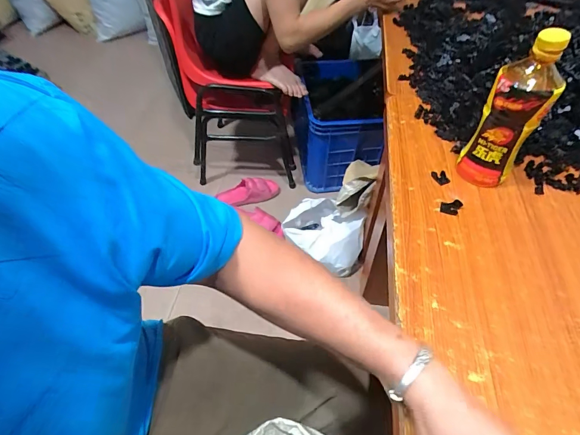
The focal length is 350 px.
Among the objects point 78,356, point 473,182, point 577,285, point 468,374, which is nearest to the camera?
point 78,356

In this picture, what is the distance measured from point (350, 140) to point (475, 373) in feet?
3.029

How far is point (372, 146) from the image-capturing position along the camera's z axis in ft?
3.897

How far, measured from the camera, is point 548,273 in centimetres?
42.1

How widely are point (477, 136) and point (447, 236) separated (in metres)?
0.145

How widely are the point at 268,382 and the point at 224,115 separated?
0.876 metres

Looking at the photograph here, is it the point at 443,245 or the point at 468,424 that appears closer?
the point at 468,424

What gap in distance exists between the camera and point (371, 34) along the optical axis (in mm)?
1563

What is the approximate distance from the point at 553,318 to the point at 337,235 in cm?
68.0

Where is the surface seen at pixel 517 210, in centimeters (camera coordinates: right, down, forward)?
(31.1, -0.9, 48.4)

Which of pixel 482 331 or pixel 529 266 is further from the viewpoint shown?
pixel 529 266

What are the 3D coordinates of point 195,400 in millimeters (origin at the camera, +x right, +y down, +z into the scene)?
(-111, 215, 417)

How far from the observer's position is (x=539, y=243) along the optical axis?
0.451 meters

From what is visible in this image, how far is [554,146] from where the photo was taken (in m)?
0.545

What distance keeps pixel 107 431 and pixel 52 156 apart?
226mm

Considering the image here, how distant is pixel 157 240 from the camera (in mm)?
248

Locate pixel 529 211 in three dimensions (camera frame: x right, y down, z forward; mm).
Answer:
(327, -9, 485)

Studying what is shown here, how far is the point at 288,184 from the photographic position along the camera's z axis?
53.28 inches

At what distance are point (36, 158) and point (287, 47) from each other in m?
0.859

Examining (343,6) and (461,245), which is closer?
(461,245)

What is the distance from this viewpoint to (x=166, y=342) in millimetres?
474

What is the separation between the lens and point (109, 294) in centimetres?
23.2

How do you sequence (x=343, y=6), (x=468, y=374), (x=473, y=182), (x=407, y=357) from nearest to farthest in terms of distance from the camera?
(x=407, y=357) < (x=468, y=374) < (x=473, y=182) < (x=343, y=6)
